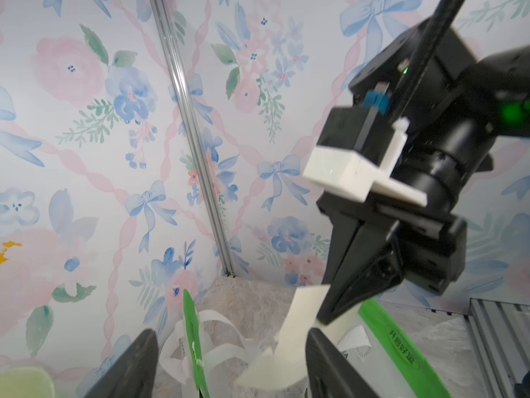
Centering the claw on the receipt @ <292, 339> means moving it 4.4 cm to the right and 7.2 cm down.
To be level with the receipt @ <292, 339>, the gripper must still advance 4.9 cm.
